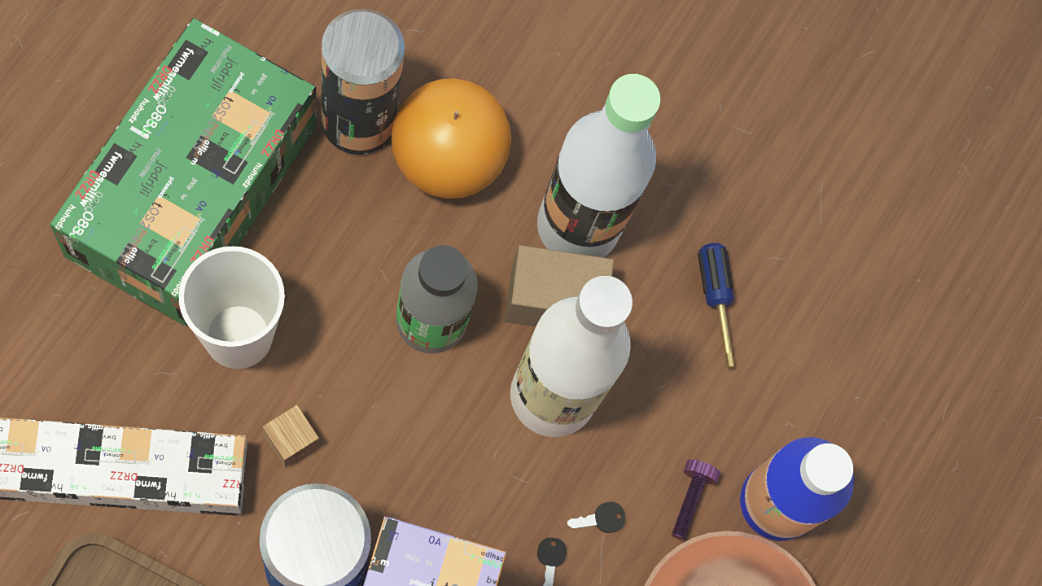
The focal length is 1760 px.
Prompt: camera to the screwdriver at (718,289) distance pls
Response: Approximately 48.2 inches.

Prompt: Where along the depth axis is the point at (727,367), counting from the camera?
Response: Approximately 48.0 inches.

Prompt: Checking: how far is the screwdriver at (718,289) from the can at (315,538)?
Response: Approximately 13.8 inches.

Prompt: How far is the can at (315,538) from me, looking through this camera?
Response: Approximately 41.1 inches.

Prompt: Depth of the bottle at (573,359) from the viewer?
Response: Approximately 41.2 inches.

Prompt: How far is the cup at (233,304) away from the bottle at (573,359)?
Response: Approximately 10.8 inches.

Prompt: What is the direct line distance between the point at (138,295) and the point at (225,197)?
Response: Approximately 3.8 inches.

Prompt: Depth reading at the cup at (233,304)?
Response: Approximately 47.1 inches.

